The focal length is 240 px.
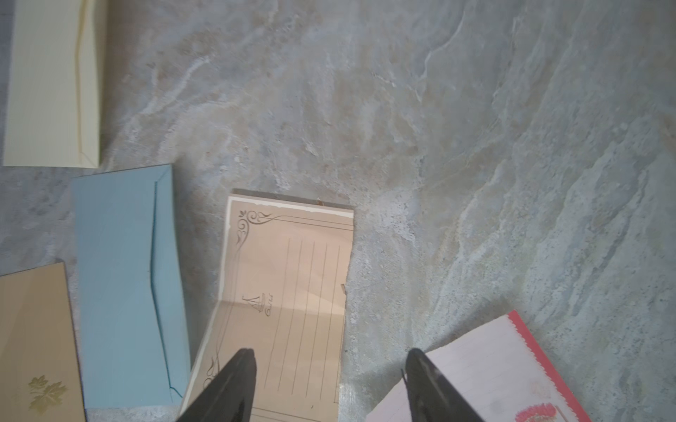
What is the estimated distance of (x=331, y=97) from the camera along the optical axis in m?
0.231

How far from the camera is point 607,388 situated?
0.658ft

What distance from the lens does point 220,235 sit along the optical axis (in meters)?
0.234

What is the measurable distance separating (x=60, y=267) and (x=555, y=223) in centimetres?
48.3

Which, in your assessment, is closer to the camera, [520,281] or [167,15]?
[520,281]

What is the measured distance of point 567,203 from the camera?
0.209 meters

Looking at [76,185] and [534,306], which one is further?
[76,185]

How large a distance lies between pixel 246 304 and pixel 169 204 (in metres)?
0.122

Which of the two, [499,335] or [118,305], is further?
[118,305]

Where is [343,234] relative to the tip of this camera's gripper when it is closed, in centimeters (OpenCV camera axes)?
(1.4, -4.1, 12.9)

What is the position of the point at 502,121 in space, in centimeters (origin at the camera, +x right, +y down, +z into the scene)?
(16.1, -8.8, 21.6)

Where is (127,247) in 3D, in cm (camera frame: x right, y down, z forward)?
(-20.3, 2.2, 24.1)

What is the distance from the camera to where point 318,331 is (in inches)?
8.77

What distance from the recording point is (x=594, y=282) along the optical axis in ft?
0.671

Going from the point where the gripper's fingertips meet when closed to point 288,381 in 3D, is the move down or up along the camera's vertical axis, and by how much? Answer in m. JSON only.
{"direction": "down", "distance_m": 0.088}

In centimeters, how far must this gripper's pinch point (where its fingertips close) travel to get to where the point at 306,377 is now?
15.3

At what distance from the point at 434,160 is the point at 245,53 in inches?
8.34

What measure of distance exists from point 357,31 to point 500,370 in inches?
12.63

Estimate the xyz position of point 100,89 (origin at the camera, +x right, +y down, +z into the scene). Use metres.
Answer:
(-0.239, -0.133, 0.250)

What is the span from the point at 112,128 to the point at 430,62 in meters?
0.327

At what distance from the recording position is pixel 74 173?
248 mm

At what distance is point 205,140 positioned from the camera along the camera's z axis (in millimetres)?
239

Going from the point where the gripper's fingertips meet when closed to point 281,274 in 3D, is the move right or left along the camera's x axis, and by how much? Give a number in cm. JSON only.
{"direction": "left", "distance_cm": 4.5}

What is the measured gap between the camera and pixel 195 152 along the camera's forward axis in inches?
9.43

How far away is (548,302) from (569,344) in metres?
0.037
